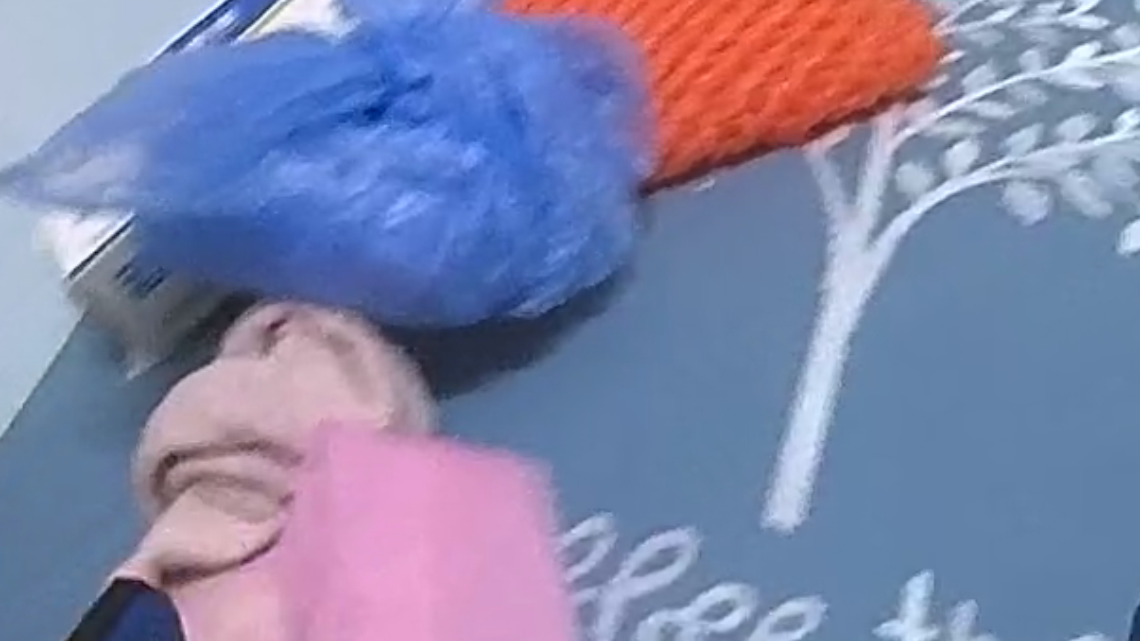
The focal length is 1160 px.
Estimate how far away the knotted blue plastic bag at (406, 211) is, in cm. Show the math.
Real size: about 5.7 cm
Endpoints: (292, 33), (477, 323)
Apparent size = sqrt((477 - 292)^2 + (323 - 33)^2) = 344 px
Depth = focal length * real size / apparent size = 1160 * 5.7 / 344 = 19.2 cm
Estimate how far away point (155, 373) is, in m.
0.232
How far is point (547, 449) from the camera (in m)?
0.201
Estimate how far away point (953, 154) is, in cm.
24.4
